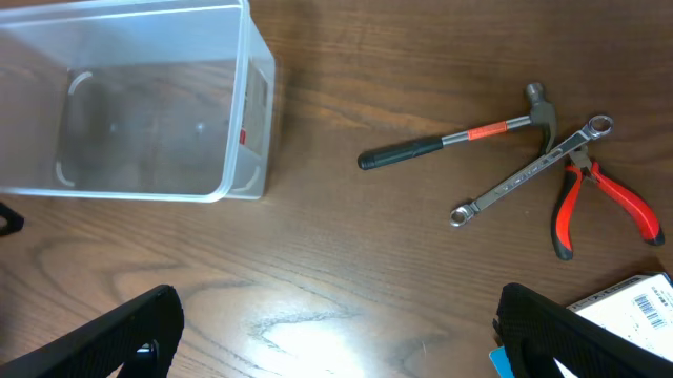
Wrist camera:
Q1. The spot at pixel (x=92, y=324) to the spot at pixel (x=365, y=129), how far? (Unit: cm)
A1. About 30.5cm, straight-line.

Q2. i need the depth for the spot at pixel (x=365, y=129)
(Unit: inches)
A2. The camera is 13.7in from the spot at pixel (x=365, y=129).

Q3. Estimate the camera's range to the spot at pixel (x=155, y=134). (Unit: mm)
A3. The depth is 401mm.

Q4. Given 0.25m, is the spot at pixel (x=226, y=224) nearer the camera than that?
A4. No.

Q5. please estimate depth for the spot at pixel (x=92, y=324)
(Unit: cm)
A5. It's about 6.8cm away.

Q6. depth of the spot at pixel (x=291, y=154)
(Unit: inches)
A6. Close to 14.2in.

